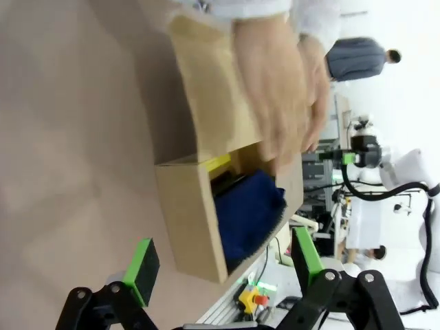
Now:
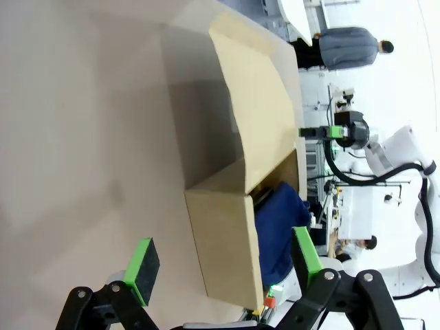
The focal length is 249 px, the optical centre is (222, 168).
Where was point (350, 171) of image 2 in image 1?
[357, 180]
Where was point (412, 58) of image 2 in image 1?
[420, 66]
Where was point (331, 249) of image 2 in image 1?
[339, 259]
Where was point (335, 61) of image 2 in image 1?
[343, 72]
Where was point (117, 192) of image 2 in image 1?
[91, 155]
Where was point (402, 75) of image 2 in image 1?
[411, 83]
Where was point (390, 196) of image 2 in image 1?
[399, 206]
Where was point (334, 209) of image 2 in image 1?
[342, 218]
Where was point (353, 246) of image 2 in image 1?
[361, 256]
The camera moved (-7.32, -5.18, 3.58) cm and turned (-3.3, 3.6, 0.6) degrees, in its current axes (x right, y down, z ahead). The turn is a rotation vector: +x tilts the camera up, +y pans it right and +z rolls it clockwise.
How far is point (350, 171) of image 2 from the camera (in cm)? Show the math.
In image 1: (357, 180)
Lens distortion: too large to triangulate
Estimated depth ≈ 218.9 cm
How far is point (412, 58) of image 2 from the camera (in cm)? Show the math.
In image 1: (420, 66)
Lens distortion: too large to triangulate
Estimated depth ≈ 271.2 cm
